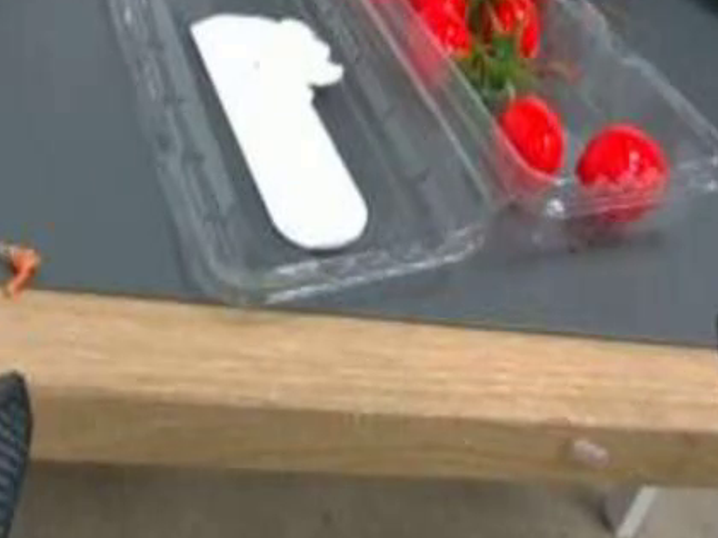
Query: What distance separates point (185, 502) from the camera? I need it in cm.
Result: 109.8
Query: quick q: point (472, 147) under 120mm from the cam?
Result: no
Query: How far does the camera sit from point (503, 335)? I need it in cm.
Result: 27.2
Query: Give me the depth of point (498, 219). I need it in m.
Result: 0.289
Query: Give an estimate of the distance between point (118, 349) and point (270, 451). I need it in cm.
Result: 4.9
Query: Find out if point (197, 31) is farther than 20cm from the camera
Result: yes
